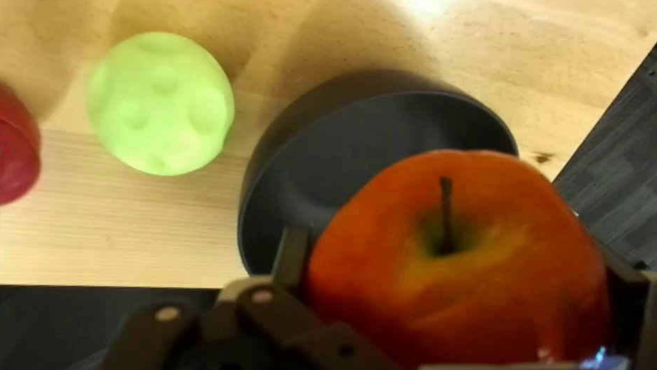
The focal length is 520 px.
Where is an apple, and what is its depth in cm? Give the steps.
Pixel: (455, 268)
Opposite edges: (308, 265), (597, 250)
Apparent size = √((597 − 308)² + (265 − 250)²) = 289 px
True size ≈ 7.0 cm
Distance = focal length × true size ÷ apparent size = 520 × 7.0 ÷ 289 = 12.6 cm
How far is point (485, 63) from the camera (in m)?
0.33
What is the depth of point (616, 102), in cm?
165.6
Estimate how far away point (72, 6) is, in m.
0.23
